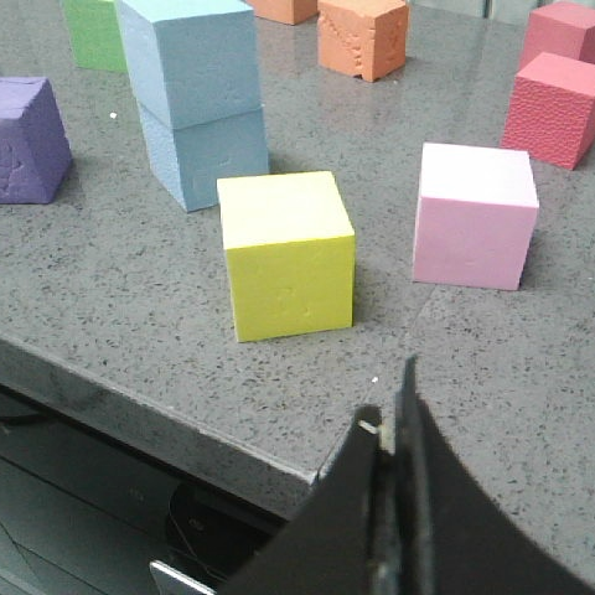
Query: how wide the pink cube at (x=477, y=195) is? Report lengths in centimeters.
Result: 6.3 cm
